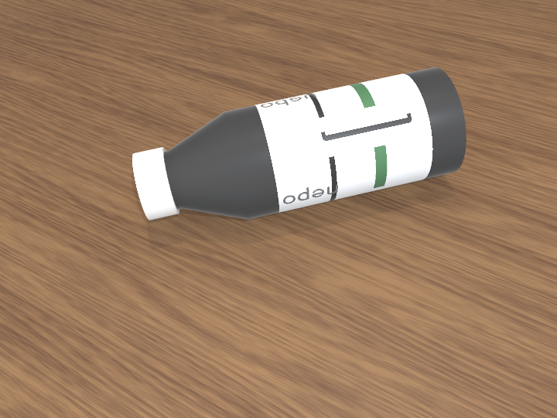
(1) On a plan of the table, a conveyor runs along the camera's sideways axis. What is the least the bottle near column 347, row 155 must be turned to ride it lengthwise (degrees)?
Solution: 13
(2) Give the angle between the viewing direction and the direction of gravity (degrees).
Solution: 42
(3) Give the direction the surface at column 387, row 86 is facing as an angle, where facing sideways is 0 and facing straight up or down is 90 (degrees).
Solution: 84
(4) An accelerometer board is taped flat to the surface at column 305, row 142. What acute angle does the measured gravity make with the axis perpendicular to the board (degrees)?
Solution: 38
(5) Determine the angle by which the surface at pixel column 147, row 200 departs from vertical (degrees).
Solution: 19
